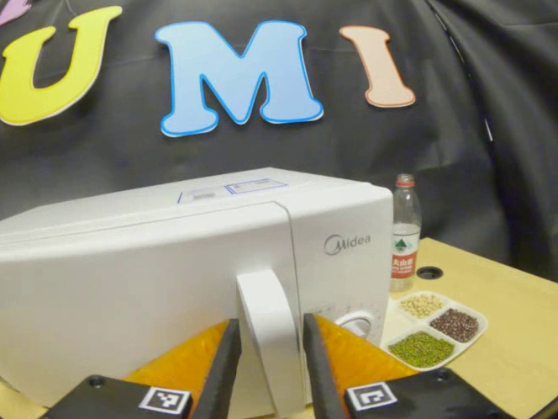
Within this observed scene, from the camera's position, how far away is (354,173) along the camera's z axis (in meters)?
0.620

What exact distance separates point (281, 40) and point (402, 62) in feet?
1.313

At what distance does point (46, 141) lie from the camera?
0.379m

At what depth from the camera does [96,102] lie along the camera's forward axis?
0.409 m

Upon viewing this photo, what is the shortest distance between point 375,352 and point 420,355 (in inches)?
10.68

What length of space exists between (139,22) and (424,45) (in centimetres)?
89.0

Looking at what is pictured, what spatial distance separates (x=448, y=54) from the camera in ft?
2.258

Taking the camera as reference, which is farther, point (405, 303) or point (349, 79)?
point (349, 79)

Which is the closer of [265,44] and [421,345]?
[421,345]

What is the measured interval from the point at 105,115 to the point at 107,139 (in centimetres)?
5.6

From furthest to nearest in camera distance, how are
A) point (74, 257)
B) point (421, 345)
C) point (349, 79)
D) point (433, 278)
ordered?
point (349, 79) > point (433, 278) > point (421, 345) > point (74, 257)

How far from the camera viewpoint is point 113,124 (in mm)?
435

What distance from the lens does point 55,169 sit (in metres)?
0.400

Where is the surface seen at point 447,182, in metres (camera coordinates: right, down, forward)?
(0.506, -0.084, 0.689)

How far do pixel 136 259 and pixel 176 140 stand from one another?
0.435 meters

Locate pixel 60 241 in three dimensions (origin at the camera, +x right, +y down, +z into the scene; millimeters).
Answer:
(-128, 24, 119)

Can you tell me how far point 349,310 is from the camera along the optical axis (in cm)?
17.6

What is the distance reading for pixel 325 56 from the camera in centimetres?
57.8

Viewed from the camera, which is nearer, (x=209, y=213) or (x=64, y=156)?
(x=209, y=213)

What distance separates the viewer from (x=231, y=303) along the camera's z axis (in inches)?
5.67

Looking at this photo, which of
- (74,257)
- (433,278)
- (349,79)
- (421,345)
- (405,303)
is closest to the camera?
(74,257)

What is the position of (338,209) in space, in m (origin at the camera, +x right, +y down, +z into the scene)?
(0.035, 0.000, 0.153)

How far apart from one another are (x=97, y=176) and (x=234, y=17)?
0.520 m
